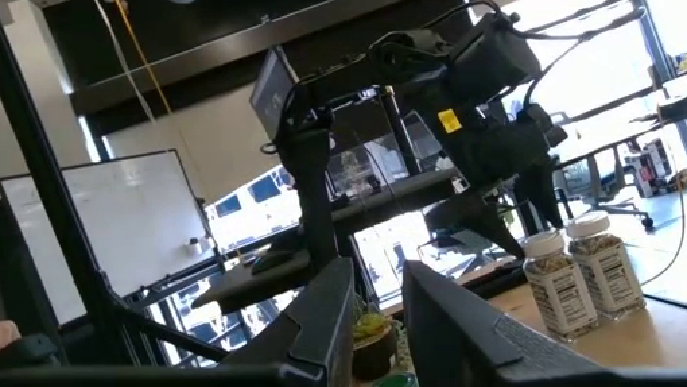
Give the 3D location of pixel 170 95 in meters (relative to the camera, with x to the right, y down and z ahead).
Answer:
(-1.345, -0.763, 3.370)

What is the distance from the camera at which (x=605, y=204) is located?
11.603ft

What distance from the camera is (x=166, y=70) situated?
3.300 metres

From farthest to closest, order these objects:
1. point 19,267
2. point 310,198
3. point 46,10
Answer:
point 46,10 > point 19,267 > point 310,198

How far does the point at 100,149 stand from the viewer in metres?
3.307

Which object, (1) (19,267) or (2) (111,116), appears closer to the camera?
(1) (19,267)

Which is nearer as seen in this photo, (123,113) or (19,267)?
(19,267)

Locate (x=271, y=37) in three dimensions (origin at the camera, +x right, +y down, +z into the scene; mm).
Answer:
(-555, -1200, 3358)

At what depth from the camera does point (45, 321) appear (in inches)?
89.69

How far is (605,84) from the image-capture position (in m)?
3.605

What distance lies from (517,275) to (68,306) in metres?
2.494

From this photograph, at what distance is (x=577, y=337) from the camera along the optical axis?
0.445 metres

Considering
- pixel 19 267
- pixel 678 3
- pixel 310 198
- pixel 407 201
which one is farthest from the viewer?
pixel 678 3

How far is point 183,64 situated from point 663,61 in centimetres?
382.4

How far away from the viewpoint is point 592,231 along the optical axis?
459 mm

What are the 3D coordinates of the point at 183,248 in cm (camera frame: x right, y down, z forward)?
(-114.0, 39.4, 308.7)

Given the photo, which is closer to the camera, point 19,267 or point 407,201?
point 407,201

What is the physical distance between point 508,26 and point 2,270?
9.497 feet

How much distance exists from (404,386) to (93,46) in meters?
3.739

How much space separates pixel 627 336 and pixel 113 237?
9.491 feet

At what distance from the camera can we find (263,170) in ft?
11.277

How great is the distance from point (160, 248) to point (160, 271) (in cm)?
15.7

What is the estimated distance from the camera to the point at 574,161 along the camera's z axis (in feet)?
8.664
